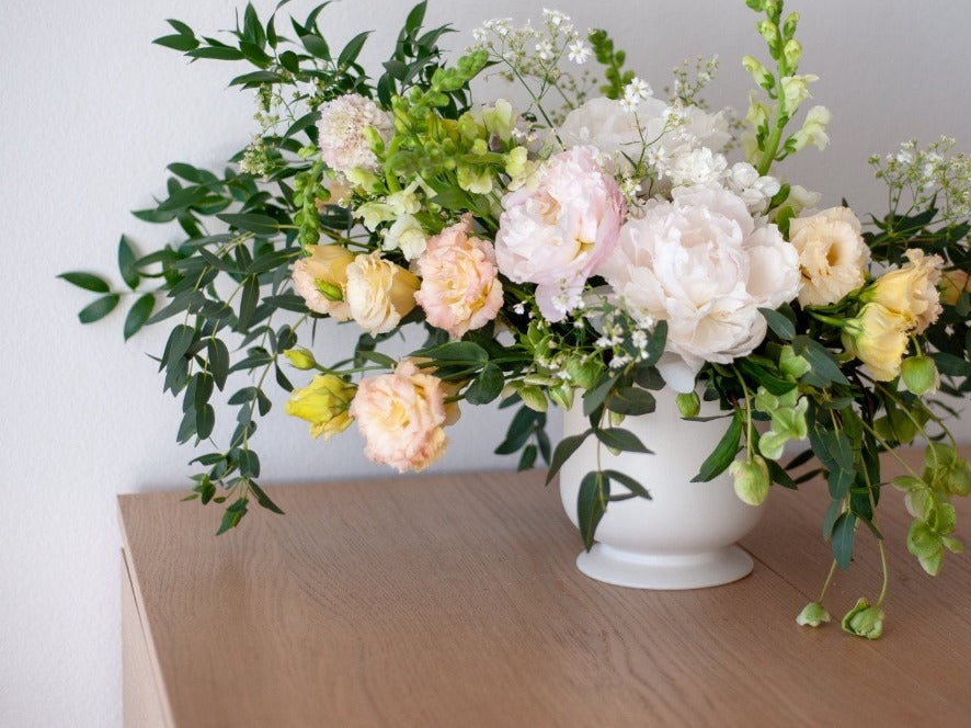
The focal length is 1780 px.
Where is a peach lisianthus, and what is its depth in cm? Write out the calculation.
Location: (458, 281)
Edges: (459, 338), (461, 218)
Size in the image = sqrt((461 - 459)**2 + (338 - 218)**2) = 120 px
Actual size ~ 7.1 cm
Distance = focal length * actual size / size in the image = 1780 * 7.1 / 120 = 105.3 cm
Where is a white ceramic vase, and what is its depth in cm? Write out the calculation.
Location: (673, 505)
Edges: (579, 400), (710, 584)
Size in the image = sqrt((710 - 579)**2 + (584 - 400)**2) = 226 px
Actual size ~ 14.6 cm
Distance = focal length * actual size / size in the image = 1780 * 14.6 / 226 = 115.0 cm
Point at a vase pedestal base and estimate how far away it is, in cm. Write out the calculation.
Location: (663, 567)
Edges: (575, 565), (751, 569)
Size in the image = sqrt((751 - 575)**2 + (569 - 565)**2) = 176 px
Actual size ~ 11.6 cm
Distance = focal length * actual size / size in the image = 1780 * 11.6 / 176 = 117.3 cm
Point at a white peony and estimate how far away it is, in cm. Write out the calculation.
Location: (704, 273)
Edges: (625, 225), (778, 306)
Size in the image = sqrt((778 - 625)**2 + (306 - 225)**2) = 173 px
Actual size ~ 10.2 cm
Distance = focal length * actual size / size in the image = 1780 * 10.2 / 173 = 104.9 cm
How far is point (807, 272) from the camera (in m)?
1.07
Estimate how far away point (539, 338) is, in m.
1.08
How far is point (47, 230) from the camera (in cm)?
131.4
